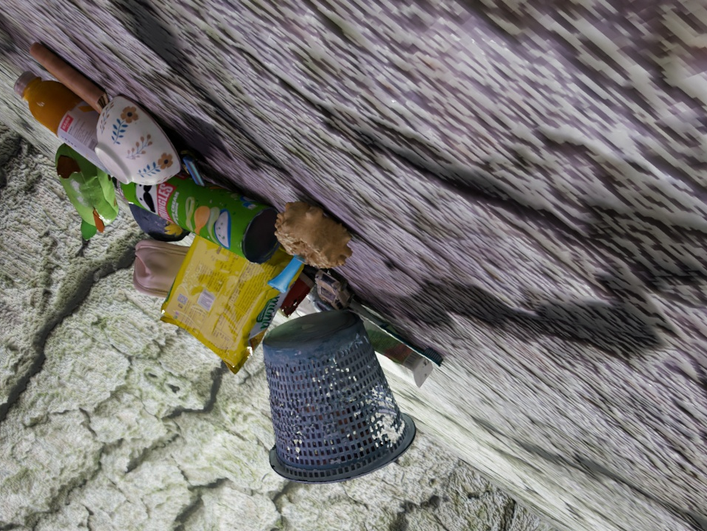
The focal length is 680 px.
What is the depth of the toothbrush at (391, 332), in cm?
97.4
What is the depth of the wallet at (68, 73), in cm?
85.7
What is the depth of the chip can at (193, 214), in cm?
84.4
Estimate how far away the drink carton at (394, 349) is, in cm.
104.6
